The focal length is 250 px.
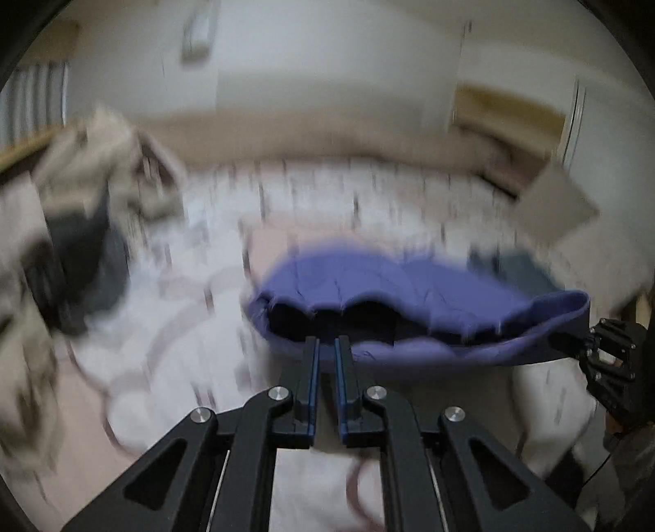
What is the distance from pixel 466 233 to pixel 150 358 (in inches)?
32.60

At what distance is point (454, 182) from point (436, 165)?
0.126m

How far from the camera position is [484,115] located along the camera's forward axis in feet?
4.018

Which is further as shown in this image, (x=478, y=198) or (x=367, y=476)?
(x=478, y=198)

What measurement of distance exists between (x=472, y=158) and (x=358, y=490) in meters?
1.522

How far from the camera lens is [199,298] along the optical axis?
0.370 meters

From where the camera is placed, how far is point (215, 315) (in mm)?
348

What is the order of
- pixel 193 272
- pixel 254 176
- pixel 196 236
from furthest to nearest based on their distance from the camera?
pixel 254 176 > pixel 196 236 > pixel 193 272

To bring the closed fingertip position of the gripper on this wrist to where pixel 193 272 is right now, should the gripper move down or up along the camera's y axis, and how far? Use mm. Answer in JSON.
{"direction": "up", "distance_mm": 49}

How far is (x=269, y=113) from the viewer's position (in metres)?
0.893

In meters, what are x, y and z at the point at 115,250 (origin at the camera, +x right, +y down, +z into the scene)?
(-0.347, -0.049, 0.308)

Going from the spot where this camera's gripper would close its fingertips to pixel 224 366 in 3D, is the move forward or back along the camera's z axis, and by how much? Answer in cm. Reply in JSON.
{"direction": "forward", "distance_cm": 15.7}

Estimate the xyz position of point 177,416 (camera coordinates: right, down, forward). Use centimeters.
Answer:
(-16.7, 15.5, 21.9)

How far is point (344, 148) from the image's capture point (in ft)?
3.082

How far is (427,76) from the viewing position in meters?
1.020

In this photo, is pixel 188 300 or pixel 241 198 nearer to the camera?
pixel 188 300

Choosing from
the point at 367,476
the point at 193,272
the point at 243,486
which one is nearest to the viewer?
the point at 243,486

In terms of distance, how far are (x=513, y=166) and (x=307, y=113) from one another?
1.259 m

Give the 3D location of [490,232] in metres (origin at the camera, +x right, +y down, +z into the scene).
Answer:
(0.582, -0.169, 0.735)

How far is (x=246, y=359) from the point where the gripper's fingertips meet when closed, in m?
0.208

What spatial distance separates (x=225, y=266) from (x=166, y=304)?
0.435 ft

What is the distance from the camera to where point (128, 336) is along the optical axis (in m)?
0.282

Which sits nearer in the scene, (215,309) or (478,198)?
(215,309)

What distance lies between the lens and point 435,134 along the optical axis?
1227 mm

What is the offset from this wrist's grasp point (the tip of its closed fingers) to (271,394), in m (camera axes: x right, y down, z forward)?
(-0.020, 0.009, -0.043)

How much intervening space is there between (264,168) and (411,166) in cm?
67.6

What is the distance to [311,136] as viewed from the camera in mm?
873
